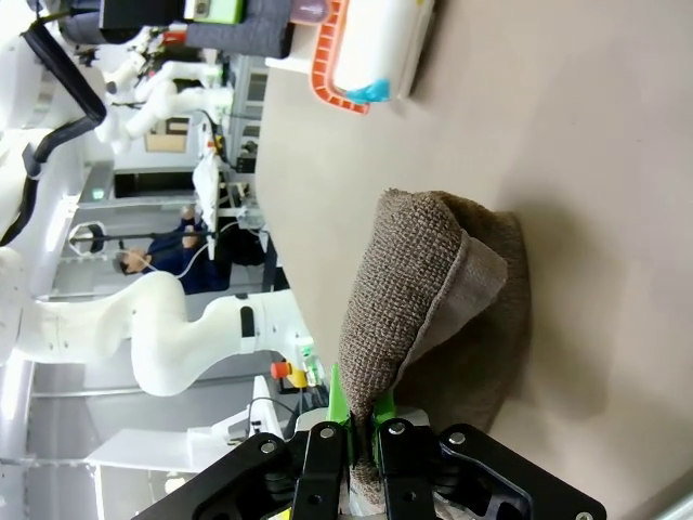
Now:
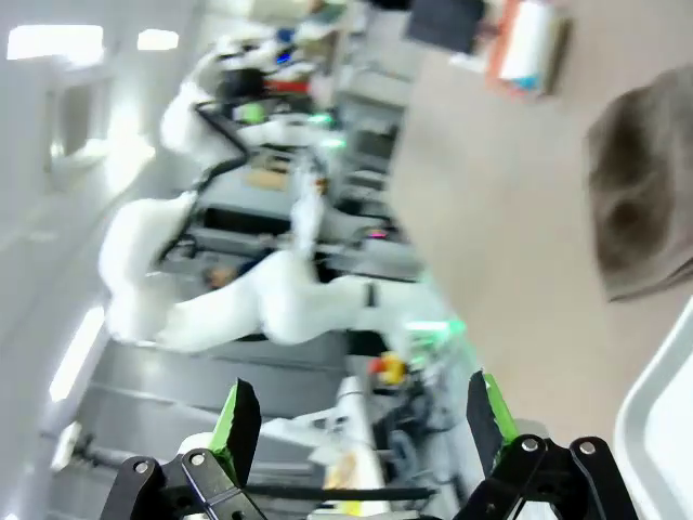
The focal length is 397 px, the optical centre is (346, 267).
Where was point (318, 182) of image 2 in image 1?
[211, 144]
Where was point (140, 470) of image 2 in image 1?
on the gripper
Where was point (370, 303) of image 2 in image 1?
[248, 334]
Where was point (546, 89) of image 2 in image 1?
[406, 89]
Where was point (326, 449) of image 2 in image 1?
hidden
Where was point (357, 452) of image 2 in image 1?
hidden
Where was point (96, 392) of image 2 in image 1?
[42, 401]
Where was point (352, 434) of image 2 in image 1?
hidden
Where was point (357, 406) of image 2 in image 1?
[267, 411]
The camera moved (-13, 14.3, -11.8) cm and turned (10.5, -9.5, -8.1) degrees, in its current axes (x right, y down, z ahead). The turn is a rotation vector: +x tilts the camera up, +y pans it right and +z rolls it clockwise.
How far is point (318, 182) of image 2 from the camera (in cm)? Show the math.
Match in image 1: (211, 144)
Lens distortion: too large to triangulate
Depth by eye: about 229.4 cm
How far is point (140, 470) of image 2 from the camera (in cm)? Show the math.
Match in image 1: it moves with the camera, so can't triangulate
Depth by eye: about 9.2 cm
